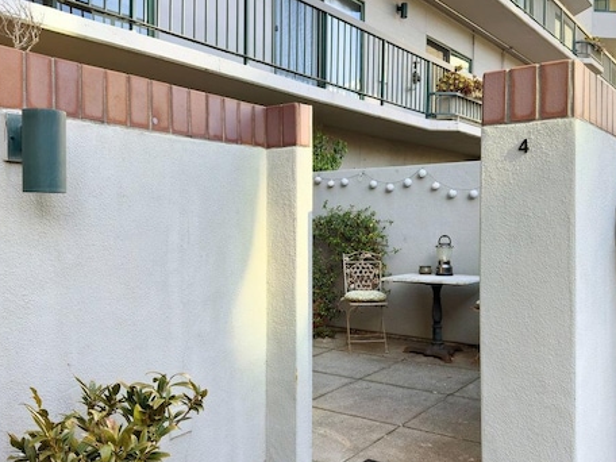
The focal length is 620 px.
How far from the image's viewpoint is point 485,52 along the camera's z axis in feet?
51.6

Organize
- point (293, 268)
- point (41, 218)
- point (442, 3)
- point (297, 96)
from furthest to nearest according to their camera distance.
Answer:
point (442, 3) > point (297, 96) > point (293, 268) > point (41, 218)

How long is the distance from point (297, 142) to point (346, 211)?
502cm

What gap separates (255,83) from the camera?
7347mm

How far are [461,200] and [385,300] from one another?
1513mm

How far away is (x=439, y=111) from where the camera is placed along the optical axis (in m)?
12.0

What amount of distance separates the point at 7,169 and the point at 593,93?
8.07 feet

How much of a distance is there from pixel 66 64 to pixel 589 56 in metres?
19.7

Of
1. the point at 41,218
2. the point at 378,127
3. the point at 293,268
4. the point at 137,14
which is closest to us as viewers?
the point at 41,218

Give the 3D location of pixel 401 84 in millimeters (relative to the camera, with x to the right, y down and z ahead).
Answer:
(1669, -2595, 11155)

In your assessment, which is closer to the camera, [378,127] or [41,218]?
[41,218]

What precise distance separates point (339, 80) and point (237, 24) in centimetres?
241

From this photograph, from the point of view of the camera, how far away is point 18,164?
228cm

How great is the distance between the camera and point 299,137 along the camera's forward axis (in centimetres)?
341

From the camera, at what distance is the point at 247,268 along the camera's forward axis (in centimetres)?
336

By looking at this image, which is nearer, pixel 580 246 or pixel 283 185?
pixel 580 246

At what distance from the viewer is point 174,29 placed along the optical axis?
24.6 feet

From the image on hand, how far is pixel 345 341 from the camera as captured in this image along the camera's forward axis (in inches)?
312

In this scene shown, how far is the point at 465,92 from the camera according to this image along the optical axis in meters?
12.3

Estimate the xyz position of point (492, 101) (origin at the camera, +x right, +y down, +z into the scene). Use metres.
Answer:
(0.82, -0.57, 2.80)

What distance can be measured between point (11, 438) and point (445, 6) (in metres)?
13.1

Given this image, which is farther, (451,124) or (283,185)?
(451,124)

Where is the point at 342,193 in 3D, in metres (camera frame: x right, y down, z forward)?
(0.47, -0.51, 8.55)
